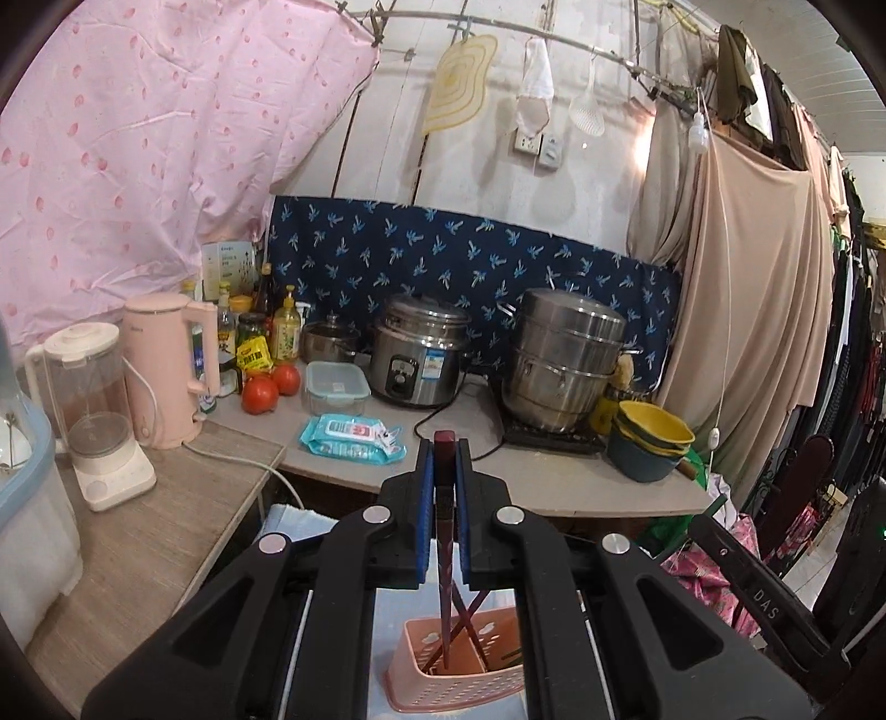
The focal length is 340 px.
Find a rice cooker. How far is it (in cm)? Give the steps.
Location: (421, 355)
Endpoints: (373, 346), (462, 360)
Size in pixels = √((462 − 373)² + (360 − 346)²) = 90 px
Actual size ≈ 22.6 cm
Depth = focal length × actual size ÷ size in pixels = 340 × 22.6 ÷ 90 = 85.4 cm
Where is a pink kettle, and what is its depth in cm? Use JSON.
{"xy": [166, 371], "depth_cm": 40.3}
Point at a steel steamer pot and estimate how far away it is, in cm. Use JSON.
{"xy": [565, 360], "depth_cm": 72.9}
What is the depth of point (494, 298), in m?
1.059
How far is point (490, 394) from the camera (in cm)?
107.4
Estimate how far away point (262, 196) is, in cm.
83.8
